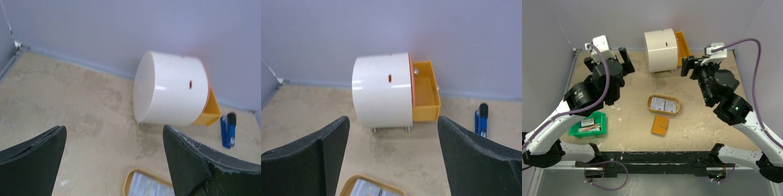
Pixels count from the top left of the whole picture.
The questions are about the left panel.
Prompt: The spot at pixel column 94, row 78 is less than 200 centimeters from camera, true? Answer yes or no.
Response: yes

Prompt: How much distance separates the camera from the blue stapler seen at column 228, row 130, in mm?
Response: 722 millimeters

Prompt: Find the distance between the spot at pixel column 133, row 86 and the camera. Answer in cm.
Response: 76.8 centimeters

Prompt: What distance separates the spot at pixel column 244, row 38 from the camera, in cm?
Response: 60.1 centimeters

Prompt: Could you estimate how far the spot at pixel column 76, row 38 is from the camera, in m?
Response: 0.675 meters

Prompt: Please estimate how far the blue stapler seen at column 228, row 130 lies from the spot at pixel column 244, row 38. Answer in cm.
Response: 35.1 centimeters

